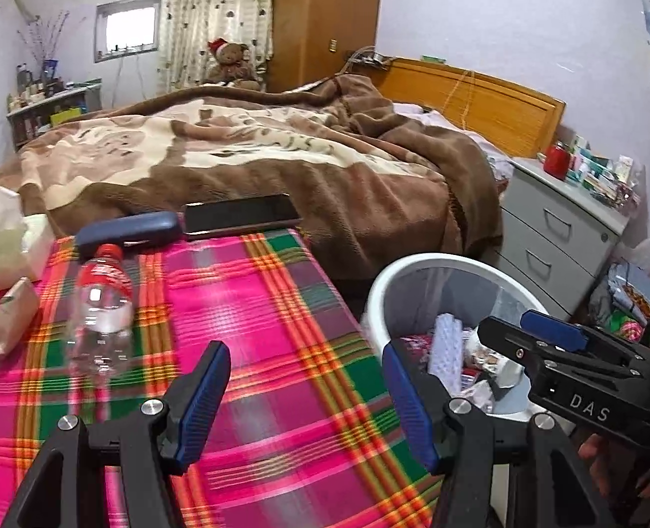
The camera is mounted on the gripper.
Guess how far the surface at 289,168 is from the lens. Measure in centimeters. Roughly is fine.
About 64 centimeters

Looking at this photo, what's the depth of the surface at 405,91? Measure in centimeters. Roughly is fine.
About 149 centimeters

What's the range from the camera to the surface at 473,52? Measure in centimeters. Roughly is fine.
About 112 centimeters

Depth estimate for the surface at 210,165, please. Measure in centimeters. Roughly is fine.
About 62 centimeters

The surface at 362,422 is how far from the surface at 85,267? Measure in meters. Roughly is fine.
About 0.27 meters

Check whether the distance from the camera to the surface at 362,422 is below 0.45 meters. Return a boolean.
True

